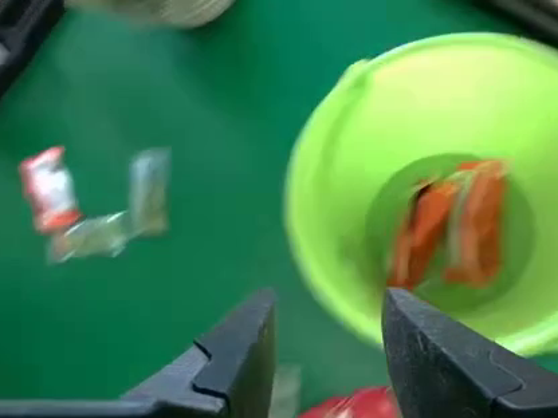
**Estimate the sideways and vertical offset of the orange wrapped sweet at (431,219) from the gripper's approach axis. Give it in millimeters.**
It's 73 millimeters to the right and 30 millimeters down in the gripper's frame.

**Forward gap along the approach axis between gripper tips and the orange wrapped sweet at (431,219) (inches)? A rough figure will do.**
About 6 inches.

